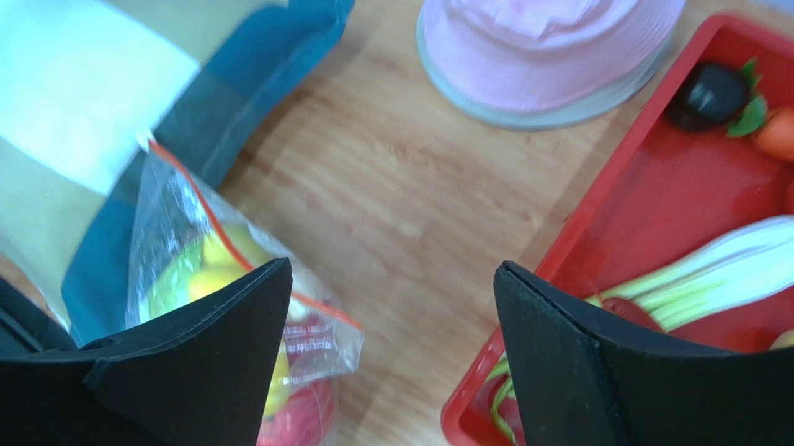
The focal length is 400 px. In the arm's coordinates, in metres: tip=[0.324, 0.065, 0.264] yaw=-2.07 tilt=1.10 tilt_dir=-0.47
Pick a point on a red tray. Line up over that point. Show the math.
Red tray: at (685, 186)
Where the gripper would land: (410, 294)
Gap right in the picture: about 0.275 m
Gap up in the picture: about 0.101 m
Picture right, in the arm's axes = (cos(yaw), sin(yaw)) = (cos(-2.07), sin(-2.07)) = (-0.479, -0.878)
Picture up, in the arm's axes = (-sin(yaw), cos(yaw)) = (0.878, -0.479)
Move = gap right * picture right + gap up * picture up = 0.275 * (-0.479, -0.878) + 0.101 * (0.878, -0.479) = (-0.043, -0.290) m
Goal = tip + move = (0.324, 0.065) + (-0.043, -0.290) = (0.281, -0.225) m
Length of the move = sqrt((-0.043)^2 + (-0.290)^2) = 0.293 m
Lined up before the move (within 0.02 m)? 0.293 >= 0.02, so no
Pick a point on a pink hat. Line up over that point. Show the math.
Pink hat: at (525, 53)
Where the gripper would land: (410, 294)
Gap right in the picture: about 0.108 m
Gap up in the picture: about 0.208 m
Picture right, in the arm's axes = (cos(yaw), sin(yaw)) = (cos(-2.07), sin(-2.07)) = (-0.479, -0.878)
Picture up, in the arm's axes = (-sin(yaw), cos(yaw)) = (0.878, -0.479)
Move = gap right * picture right + gap up * picture up = 0.108 * (-0.479, -0.878) + 0.208 * (0.878, -0.479) = (0.131, -0.194) m
Goal = tip + move = (0.324, 0.065) + (0.131, -0.194) = (0.455, -0.129) m
Length of the move = sqrt(0.131^2 + (-0.194)^2) = 0.234 m
Lined up before the move (within 0.02 m)? 0.234 >= 0.02, so no
